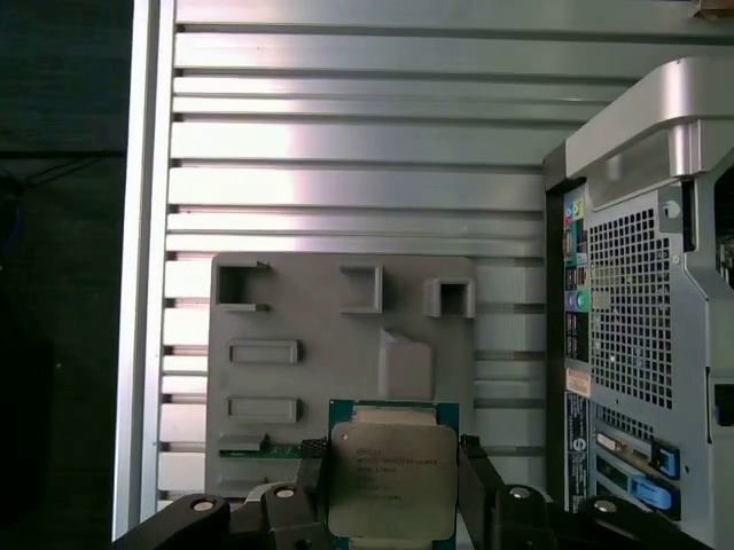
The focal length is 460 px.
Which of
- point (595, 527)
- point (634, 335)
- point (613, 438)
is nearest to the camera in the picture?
point (595, 527)

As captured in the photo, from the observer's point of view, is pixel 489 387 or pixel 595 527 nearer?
pixel 595 527

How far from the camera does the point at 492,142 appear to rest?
0.389 meters

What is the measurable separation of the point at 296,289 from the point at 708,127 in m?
0.286

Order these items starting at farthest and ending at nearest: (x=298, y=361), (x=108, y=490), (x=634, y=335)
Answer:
(x=108, y=490)
(x=298, y=361)
(x=634, y=335)

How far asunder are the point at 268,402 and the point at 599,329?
0.820 feet

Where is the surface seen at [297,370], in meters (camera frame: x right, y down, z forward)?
(-0.055, 0.074, 0.373)

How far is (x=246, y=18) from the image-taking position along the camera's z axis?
0.394m

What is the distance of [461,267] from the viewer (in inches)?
14.97

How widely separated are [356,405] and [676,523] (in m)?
0.194

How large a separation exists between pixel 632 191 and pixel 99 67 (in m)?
1.442

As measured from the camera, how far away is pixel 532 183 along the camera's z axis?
1.273 ft

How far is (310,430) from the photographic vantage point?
1.213 ft

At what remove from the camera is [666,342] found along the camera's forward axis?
0.243m

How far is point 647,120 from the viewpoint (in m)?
0.235

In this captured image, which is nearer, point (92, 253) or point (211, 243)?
point (211, 243)

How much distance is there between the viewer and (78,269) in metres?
1.222

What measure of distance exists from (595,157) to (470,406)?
8.27 inches

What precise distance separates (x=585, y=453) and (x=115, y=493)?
1.264 ft

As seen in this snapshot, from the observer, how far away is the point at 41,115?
4.106ft

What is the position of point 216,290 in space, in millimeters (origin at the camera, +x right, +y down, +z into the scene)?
(-110, 8, 336)

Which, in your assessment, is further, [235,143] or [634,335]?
[235,143]

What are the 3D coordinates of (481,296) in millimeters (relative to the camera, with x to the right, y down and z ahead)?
(98, 14, 383)
